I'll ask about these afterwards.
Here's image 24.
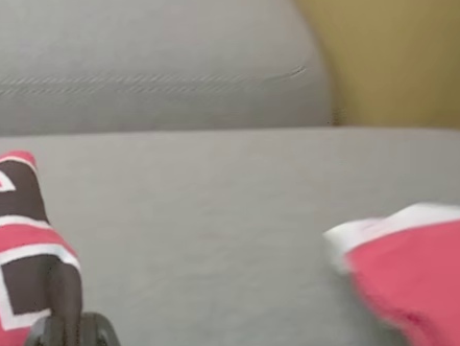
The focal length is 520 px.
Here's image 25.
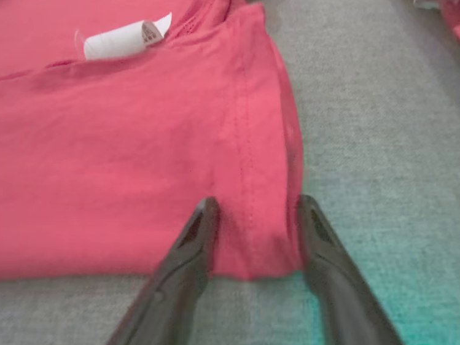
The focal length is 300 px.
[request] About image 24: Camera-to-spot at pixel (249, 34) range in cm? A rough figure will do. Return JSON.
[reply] {"answer_cm": 49}
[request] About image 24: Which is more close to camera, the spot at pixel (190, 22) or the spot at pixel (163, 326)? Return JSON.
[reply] {"answer": "spot at pixel (163, 326)"}
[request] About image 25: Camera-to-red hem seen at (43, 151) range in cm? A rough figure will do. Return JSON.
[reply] {"answer_cm": 12}
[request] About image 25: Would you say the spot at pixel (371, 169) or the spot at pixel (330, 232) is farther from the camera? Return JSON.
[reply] {"answer": "spot at pixel (371, 169)"}
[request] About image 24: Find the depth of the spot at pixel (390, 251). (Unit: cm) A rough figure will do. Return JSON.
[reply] {"answer_cm": 20}
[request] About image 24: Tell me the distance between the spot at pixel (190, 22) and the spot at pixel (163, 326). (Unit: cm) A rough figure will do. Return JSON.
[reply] {"answer_cm": 34}
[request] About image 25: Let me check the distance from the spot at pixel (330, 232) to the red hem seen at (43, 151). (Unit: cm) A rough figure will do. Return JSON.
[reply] {"answer_cm": 11}
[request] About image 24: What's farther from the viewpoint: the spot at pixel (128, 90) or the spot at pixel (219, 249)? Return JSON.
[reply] {"answer": "spot at pixel (128, 90)"}
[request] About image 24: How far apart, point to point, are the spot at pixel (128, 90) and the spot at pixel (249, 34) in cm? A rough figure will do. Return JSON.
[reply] {"answer_cm": 12}
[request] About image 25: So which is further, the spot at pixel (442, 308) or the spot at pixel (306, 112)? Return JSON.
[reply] {"answer": "spot at pixel (306, 112)"}
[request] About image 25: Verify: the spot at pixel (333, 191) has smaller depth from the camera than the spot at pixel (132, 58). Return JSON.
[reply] {"answer": true}
